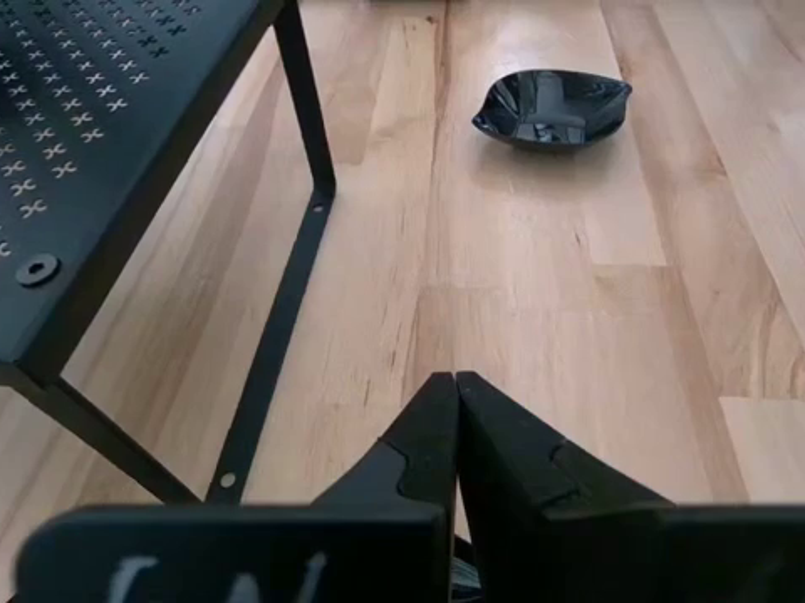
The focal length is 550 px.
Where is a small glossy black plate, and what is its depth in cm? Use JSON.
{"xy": [550, 109], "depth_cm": 36.1}
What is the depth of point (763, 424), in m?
0.24
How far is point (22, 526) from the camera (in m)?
0.23
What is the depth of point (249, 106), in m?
0.42
